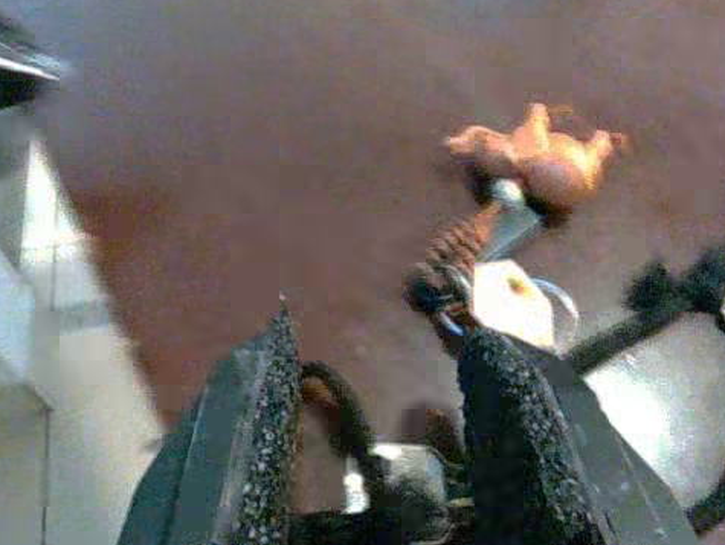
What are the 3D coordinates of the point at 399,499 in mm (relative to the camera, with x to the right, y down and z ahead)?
(7, 41, 111)

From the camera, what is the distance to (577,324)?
0.451 feet

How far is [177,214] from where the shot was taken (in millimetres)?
153

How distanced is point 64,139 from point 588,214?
141 mm

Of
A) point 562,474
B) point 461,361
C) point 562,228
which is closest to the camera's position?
point 562,474

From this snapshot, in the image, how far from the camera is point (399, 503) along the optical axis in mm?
111

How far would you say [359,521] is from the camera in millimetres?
109

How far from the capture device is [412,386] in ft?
0.418

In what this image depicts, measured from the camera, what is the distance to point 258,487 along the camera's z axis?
2.94 inches

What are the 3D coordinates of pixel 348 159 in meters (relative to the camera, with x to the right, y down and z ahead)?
(-0.004, -0.031, 0.168)

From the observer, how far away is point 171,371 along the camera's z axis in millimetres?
126

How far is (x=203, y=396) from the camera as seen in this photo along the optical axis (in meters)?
0.085

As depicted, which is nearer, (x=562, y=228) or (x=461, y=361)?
(x=461, y=361)

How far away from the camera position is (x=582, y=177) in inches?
5.90

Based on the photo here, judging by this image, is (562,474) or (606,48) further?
(606,48)

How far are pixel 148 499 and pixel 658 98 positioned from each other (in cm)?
18.0

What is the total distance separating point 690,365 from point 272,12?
0.166 metres

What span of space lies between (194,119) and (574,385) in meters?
0.132

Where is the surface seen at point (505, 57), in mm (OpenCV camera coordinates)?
(45, -68, 199)

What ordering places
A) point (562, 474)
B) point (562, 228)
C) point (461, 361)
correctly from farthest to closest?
point (562, 228)
point (461, 361)
point (562, 474)

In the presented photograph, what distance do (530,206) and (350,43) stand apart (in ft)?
0.284

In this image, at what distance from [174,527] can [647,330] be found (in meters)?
0.111

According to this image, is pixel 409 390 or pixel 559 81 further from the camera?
pixel 559 81
